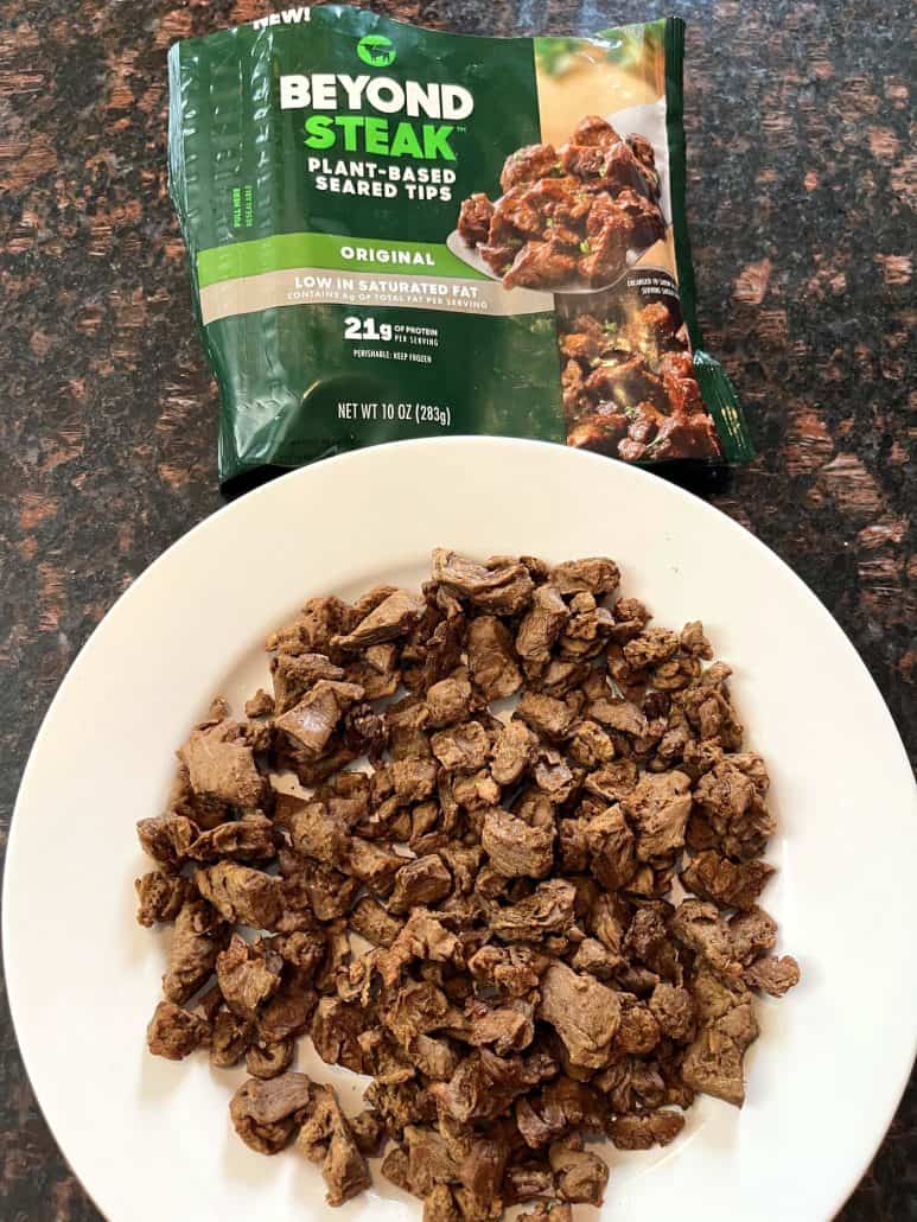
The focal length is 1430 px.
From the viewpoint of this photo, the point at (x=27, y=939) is forty-four centimetres away.
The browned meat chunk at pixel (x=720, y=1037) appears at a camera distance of forty-four centimetres.
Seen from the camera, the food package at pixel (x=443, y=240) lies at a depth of fifty-one centimetres.
